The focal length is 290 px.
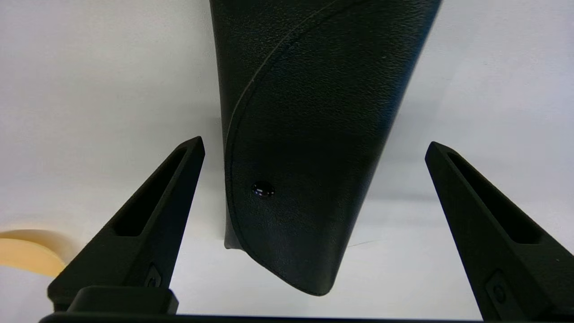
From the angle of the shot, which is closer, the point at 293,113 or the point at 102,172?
the point at 293,113

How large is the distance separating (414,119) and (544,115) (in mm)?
67

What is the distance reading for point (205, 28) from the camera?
110 mm

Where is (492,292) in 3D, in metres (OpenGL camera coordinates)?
(0.060, -0.038, -0.084)

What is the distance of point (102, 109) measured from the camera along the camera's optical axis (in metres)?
0.124

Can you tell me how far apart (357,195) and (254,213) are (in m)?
0.046

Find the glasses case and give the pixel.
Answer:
[305, 134]

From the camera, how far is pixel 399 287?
22.8 centimetres

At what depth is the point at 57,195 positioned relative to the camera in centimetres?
14.9

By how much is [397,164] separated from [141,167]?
133 millimetres

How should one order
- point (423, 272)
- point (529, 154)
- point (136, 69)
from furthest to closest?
point (423, 272), point (529, 154), point (136, 69)

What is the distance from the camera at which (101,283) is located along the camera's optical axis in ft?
0.218

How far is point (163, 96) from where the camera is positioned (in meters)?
0.124

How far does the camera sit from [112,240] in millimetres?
77

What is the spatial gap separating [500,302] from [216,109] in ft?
0.398

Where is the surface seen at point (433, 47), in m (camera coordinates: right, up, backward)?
(0.062, 0.049, -0.122)

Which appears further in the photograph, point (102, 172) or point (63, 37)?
point (102, 172)

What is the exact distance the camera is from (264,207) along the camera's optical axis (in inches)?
4.95
